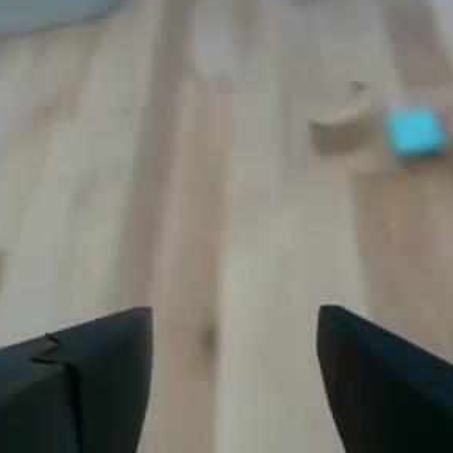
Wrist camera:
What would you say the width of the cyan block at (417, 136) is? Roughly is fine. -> 35 mm
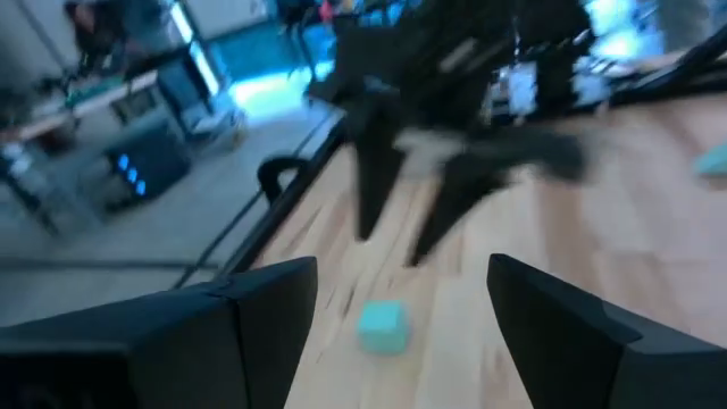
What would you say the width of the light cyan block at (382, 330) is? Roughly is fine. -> 41 mm
